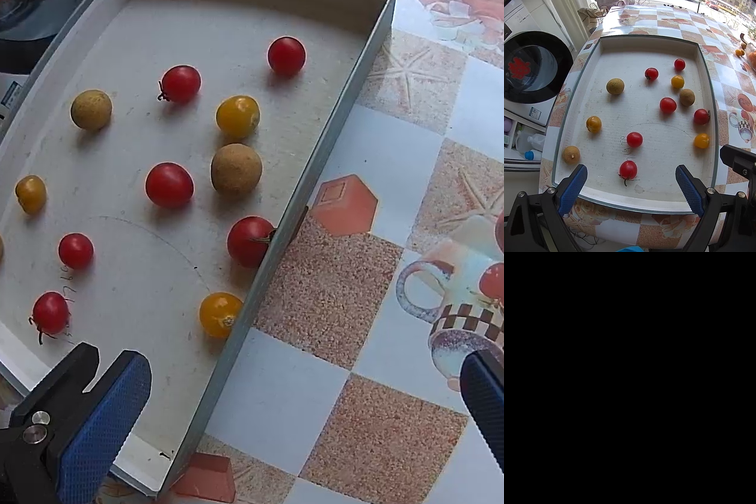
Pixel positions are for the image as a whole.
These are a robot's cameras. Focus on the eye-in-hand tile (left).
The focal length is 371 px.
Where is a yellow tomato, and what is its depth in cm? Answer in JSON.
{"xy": [220, 314], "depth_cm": 15.5}
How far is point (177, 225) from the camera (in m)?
0.182
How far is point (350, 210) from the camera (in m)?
0.178
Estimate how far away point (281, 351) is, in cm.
17.2
